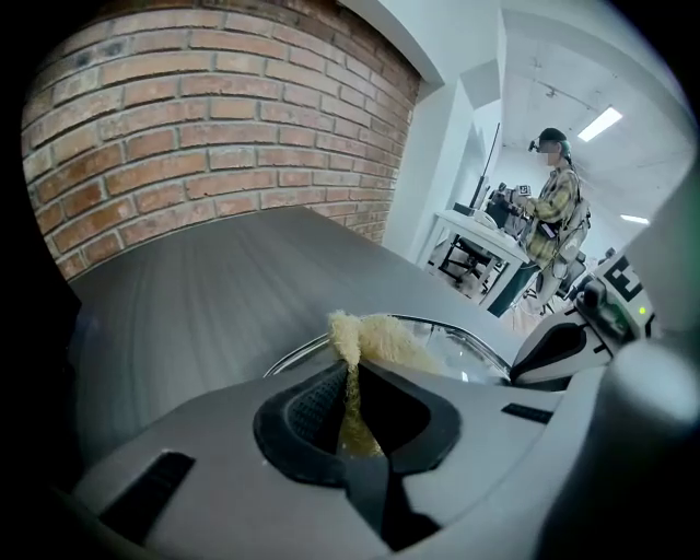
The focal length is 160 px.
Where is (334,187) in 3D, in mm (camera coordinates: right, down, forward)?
(-60, -333, 563)

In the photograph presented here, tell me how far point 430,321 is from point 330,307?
5.13 inches

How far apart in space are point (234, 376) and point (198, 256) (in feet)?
0.754

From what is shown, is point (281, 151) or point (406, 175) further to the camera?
point (406, 175)

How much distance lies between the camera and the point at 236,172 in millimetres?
318

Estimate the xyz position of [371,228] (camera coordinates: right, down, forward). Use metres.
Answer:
(0.114, -0.273, 0.879)

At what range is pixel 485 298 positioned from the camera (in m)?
0.865

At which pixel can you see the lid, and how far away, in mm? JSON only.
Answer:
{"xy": [475, 353], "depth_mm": 170}

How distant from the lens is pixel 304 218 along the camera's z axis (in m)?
0.417

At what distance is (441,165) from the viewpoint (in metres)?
0.674

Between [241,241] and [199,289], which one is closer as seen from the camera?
[199,289]

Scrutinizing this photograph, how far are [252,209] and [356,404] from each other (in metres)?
0.496

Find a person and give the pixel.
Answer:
(552, 207)

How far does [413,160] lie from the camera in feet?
2.317

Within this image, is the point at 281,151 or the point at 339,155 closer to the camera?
the point at 281,151

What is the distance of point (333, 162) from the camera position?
0.497m

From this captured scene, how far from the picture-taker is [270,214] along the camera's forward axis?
404 mm

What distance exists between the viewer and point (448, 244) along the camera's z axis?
5.117ft

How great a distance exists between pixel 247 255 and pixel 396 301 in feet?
0.814
